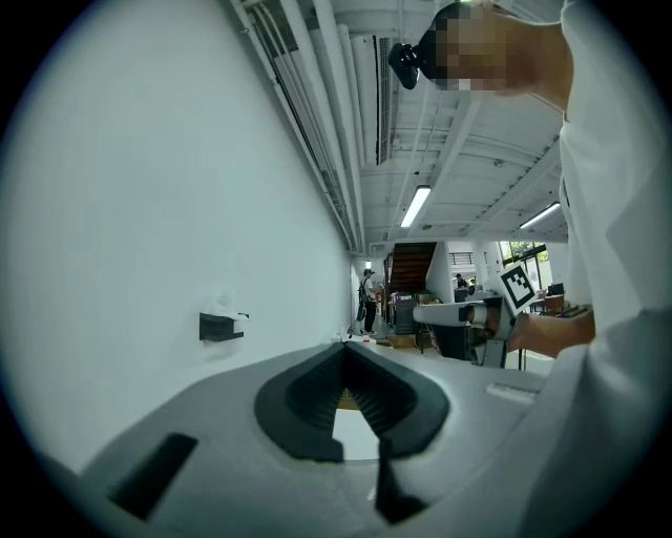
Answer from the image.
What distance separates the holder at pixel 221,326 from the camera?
0.52 m.
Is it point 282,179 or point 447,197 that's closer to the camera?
Point 282,179.
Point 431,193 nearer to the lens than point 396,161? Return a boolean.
False
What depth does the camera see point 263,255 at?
0.86 m.
